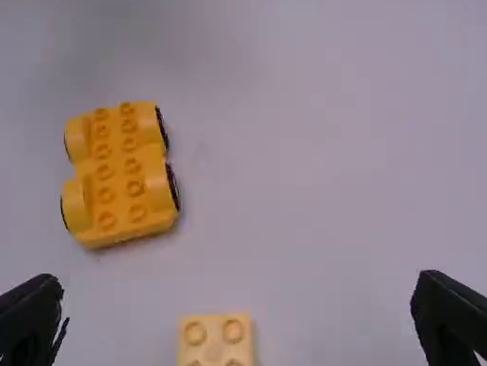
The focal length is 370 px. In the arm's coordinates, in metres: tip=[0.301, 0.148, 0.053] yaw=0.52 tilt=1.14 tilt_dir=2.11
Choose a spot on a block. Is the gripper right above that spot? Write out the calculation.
Block: at (215, 348)
Where the gripper would land: (248, 354)
Error right in the picture ≈ -0.015 m
Error up in the picture ≈ 0.003 m
Picture right, in the arm's axes = (cos(yaw), sin(yaw)) = (cos(0.52), sin(0.52)) = (0.868, 0.497)
Picture up, in the arm's axes = (-sin(yaw), cos(yaw)) = (-0.497, 0.868)
Move = error right × picture right + error up × picture up = -0.015 × (0.868, 0.497) + 0.003 × (-0.497, 0.868) = (-0.015, -0.005) m
Goal = tip + move = (0.301, 0.148) + (-0.015, -0.005) = (0.286, 0.143) m
Distance to move = √((-0.015)² + (-0.005)²) = 0.016 m
Lined up (within 0.02 m)? 0.016 < 0.02, so yes
